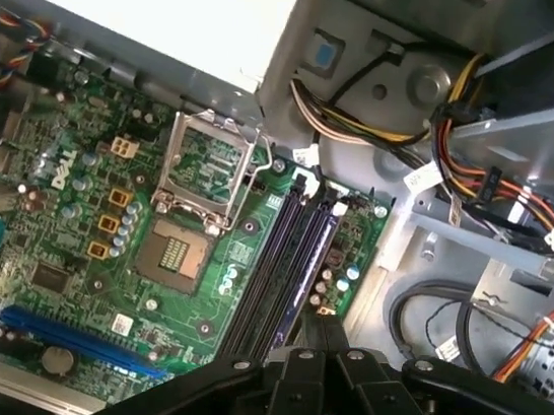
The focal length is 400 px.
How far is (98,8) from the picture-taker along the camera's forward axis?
0.110 m

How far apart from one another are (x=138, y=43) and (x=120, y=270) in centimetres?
18.5

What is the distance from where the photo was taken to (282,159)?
25.5cm

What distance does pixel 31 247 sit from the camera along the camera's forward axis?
10.31 inches

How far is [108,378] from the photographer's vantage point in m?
0.270

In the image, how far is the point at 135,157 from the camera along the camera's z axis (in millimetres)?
255

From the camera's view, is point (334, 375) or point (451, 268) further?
point (451, 268)

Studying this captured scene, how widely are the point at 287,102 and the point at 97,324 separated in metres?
0.191

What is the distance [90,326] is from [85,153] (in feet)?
0.371

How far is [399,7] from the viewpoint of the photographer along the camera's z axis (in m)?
0.240

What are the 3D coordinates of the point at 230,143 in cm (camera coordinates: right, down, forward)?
(-2.6, -3.6, 23.2)

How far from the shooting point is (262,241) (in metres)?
0.261

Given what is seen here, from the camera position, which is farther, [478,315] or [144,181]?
[478,315]

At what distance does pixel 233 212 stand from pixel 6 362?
0.592ft

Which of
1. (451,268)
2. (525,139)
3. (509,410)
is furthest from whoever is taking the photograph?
(451,268)

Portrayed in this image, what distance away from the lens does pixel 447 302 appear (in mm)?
277

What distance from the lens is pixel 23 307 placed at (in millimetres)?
265

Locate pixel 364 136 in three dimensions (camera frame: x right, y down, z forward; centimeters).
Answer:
(5.5, -4.4, 25.1)

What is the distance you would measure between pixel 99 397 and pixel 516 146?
29.4 cm

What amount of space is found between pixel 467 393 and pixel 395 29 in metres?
0.229

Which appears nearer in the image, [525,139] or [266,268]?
[525,139]

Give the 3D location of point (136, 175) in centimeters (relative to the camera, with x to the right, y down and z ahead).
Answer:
(-8.8, -2.0, 25.6)

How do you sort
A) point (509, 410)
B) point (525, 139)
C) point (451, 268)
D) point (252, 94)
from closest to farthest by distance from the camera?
point (509, 410) < point (252, 94) < point (525, 139) < point (451, 268)
